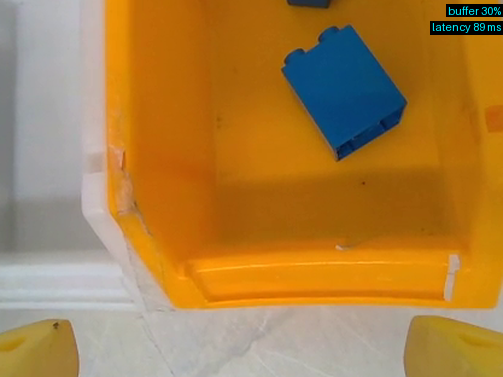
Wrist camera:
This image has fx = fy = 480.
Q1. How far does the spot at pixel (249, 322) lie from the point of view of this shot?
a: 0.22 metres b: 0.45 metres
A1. a

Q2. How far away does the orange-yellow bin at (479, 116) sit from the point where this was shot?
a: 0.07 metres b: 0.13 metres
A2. b

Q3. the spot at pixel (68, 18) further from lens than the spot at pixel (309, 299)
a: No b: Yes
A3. b

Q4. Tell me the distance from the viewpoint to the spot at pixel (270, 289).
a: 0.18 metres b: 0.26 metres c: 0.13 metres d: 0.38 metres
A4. a

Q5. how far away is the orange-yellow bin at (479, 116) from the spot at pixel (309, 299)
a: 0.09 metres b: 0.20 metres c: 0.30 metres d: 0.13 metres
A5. a

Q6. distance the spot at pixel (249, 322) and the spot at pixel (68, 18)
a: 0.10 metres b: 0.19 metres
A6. b

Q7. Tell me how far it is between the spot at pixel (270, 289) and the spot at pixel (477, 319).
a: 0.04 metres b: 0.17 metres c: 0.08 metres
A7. c

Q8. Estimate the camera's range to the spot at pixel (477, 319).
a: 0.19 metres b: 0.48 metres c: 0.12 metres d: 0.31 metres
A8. a

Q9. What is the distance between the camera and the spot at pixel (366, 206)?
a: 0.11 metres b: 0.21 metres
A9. b

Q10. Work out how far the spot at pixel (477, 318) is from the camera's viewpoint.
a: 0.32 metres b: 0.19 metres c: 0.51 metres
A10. b

